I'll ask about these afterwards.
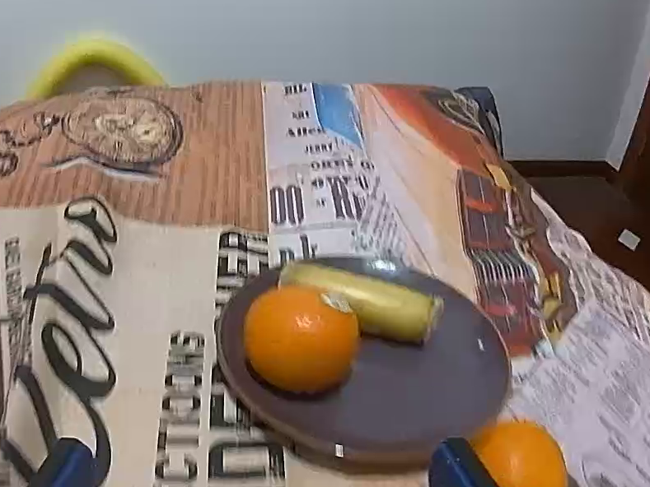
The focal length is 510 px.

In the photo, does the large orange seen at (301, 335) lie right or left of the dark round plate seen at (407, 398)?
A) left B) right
A
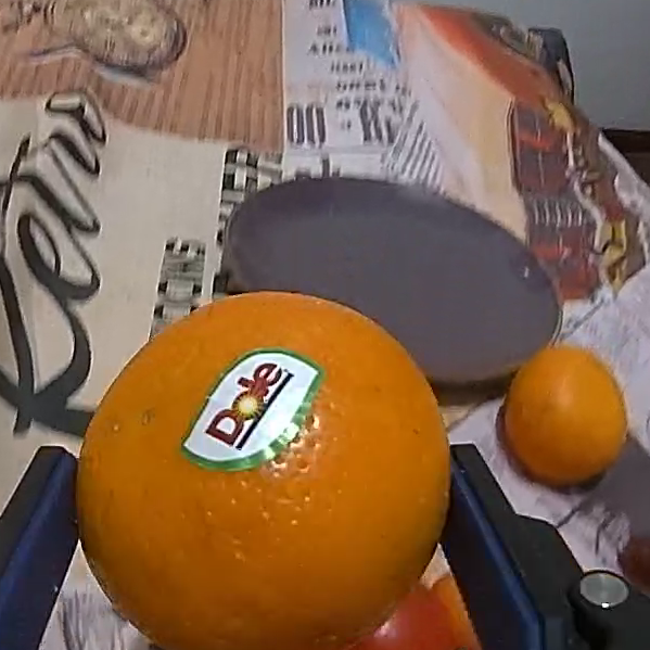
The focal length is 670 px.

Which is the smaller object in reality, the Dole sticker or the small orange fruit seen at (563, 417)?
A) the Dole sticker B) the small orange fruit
A
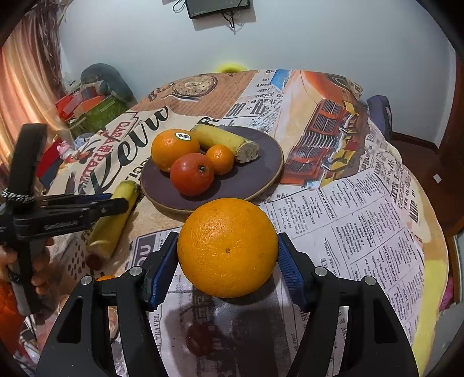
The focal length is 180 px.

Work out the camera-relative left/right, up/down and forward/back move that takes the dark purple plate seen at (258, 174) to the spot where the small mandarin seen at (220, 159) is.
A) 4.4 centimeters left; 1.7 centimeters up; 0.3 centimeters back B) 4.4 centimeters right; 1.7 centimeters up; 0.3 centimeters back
A
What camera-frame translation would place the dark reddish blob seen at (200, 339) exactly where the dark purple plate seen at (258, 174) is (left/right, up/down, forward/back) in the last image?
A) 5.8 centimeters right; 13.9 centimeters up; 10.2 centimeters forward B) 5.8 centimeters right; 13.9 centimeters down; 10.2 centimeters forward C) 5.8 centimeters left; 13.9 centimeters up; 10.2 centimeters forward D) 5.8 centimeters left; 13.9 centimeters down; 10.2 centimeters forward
A
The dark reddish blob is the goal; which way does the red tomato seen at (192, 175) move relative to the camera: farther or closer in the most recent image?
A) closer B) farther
A
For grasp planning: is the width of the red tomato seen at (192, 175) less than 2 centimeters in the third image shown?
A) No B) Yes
A
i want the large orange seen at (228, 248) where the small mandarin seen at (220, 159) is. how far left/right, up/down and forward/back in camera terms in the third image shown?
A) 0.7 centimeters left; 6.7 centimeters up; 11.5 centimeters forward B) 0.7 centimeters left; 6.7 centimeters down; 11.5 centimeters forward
A
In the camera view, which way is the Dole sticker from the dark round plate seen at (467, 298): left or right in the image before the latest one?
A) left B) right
A
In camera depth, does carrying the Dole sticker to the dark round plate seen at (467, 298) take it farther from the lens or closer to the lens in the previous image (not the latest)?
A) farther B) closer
A
